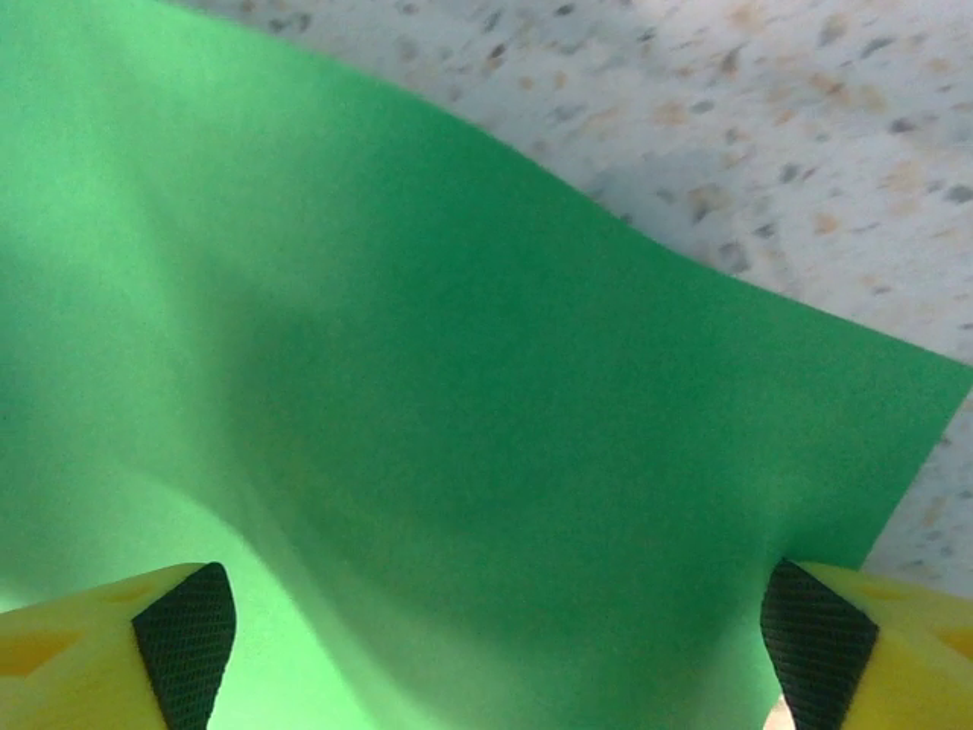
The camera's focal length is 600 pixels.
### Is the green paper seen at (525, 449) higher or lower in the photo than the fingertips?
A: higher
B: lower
A

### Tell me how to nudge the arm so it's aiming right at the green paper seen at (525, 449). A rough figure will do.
Right by 0 cm, up by 2 cm.

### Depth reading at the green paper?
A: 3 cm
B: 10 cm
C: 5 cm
B

